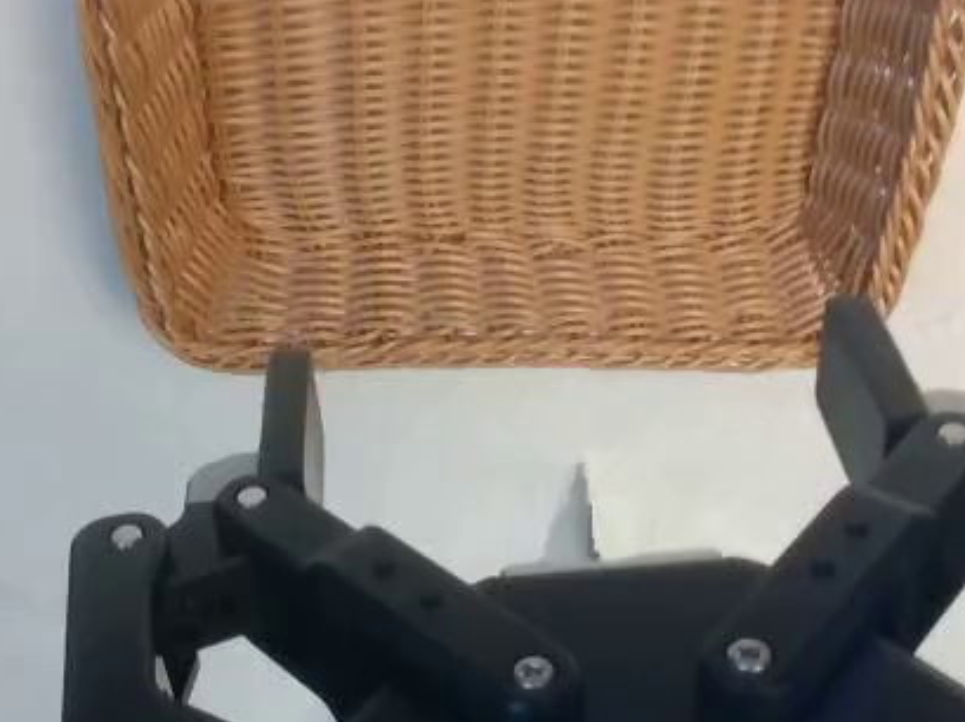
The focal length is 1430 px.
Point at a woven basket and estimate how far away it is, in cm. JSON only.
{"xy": [388, 159], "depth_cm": 56.8}
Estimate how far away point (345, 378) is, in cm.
65.5
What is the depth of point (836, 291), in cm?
57.1
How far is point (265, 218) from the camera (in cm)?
58.8
